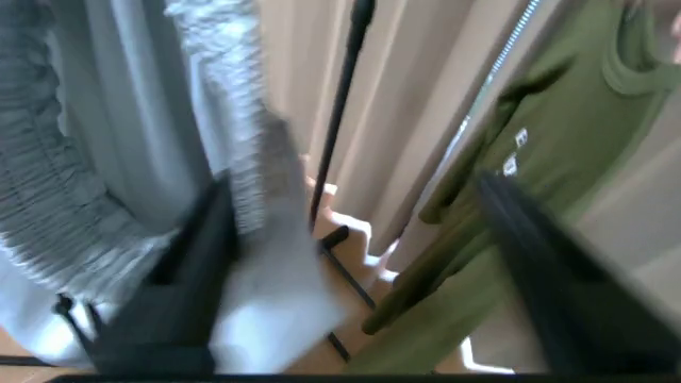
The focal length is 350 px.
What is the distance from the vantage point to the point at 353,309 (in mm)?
1018

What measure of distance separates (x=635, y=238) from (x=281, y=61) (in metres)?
0.88

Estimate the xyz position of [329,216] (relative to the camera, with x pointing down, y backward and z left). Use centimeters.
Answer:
(8.4, -117.2, 2.7)

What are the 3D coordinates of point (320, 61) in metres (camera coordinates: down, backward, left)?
(-0.351, -0.929, 0.044)

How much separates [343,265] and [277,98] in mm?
561

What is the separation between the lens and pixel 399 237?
1065 mm

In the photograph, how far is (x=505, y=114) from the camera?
0.50m

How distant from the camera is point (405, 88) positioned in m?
0.69

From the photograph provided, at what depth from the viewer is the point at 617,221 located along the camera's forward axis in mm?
579

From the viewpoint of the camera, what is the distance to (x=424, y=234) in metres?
0.94

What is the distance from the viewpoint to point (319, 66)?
0.94 metres

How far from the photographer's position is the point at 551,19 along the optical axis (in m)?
0.49

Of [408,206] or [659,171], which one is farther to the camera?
[408,206]

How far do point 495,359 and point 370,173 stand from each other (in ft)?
2.06

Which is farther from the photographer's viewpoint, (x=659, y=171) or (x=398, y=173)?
(x=398, y=173)

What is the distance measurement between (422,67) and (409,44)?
51 mm

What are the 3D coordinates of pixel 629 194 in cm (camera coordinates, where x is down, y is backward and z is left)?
(0.4, -54.1, -46.3)

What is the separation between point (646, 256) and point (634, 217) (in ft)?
0.25

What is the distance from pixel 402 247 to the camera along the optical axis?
1051mm

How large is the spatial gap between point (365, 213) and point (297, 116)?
15.06 inches

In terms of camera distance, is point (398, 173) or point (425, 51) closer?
point (425, 51)
